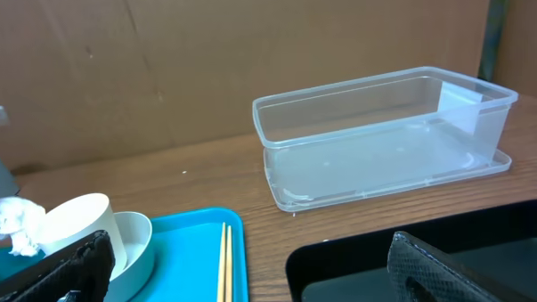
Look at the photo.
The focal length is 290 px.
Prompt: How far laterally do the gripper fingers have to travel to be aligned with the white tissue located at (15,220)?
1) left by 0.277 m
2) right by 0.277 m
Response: 1

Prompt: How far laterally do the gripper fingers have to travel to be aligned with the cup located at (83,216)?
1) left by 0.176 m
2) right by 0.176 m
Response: 1

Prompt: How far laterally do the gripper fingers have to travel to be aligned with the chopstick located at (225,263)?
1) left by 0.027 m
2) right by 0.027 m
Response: 1

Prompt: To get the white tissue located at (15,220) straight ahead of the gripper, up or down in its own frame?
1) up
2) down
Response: 2

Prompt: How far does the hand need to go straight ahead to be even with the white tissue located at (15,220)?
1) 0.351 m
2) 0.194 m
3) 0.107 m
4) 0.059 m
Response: 2

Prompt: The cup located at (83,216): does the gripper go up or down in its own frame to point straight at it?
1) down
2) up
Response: 1

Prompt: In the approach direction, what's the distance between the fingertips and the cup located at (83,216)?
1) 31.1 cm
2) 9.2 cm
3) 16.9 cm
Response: 3

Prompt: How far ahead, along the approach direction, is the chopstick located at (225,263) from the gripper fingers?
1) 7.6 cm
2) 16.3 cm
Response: 2

